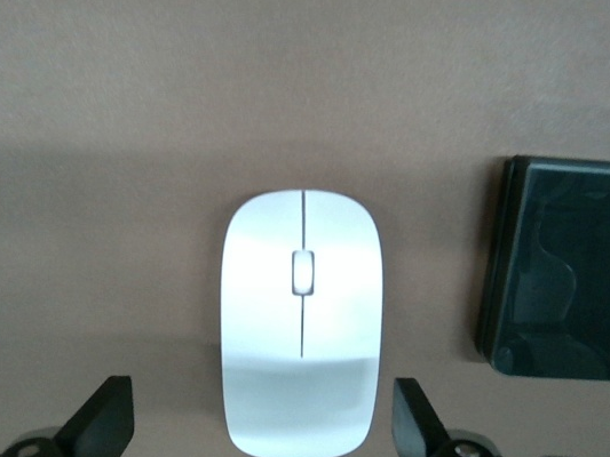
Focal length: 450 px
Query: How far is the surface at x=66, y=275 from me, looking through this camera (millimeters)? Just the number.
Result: 168
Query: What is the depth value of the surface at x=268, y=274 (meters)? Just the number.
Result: 0.147
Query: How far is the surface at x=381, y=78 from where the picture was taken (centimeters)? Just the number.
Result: 15.9
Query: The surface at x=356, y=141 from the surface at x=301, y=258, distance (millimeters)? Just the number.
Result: 49
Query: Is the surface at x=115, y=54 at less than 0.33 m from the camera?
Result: Yes
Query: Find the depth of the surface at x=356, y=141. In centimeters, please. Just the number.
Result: 16.3
